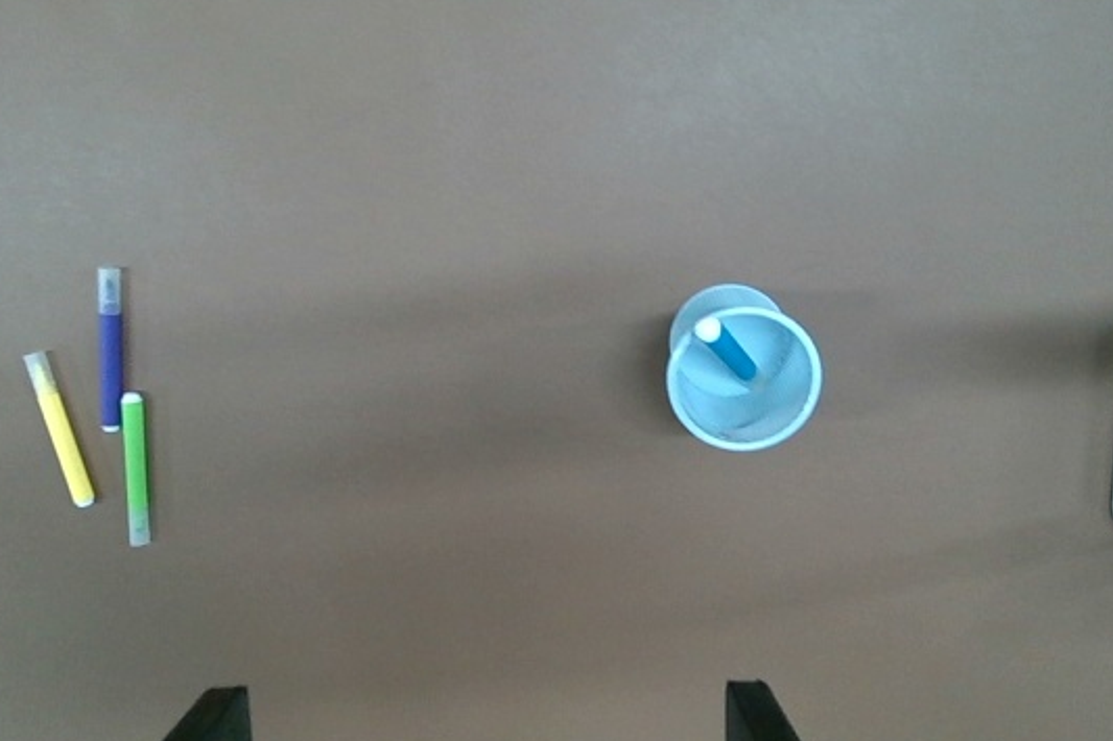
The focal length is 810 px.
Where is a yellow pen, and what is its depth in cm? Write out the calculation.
Location: (38, 362)
Endpoints: (34, 354), (86, 506)
Size in the image = sqrt((86 - 34)^2 + (506 - 354)^2) = 161 px
Actual size ≈ 12.9 cm
Depth = focal length * actual size / size in the image = 810 * 12.9 / 161 = 64.9 cm
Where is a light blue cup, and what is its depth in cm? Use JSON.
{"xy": [738, 414], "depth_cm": 53.8}
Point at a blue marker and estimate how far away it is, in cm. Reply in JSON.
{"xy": [107, 278], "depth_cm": 60.9}
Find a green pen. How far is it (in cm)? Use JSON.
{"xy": [134, 412], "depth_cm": 63.4}
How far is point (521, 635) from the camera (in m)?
0.660
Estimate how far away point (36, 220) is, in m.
0.612
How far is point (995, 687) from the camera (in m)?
0.620
